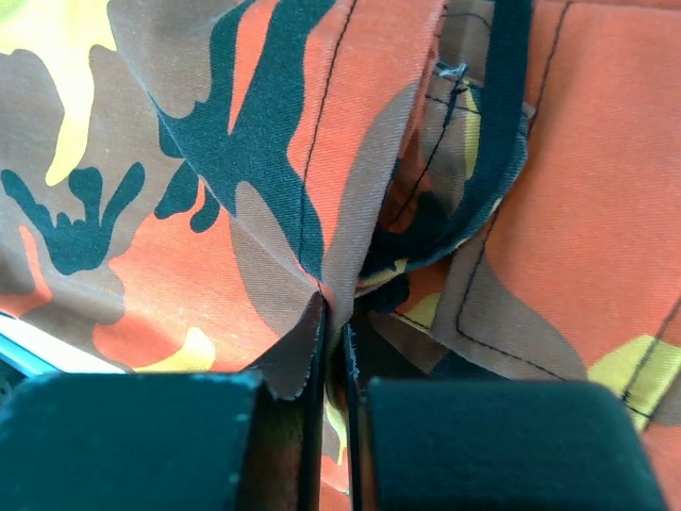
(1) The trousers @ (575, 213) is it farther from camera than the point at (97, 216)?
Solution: no
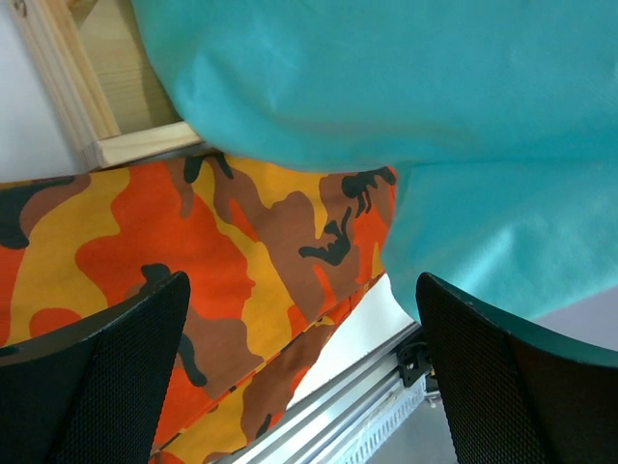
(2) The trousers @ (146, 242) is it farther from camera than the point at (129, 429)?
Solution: yes
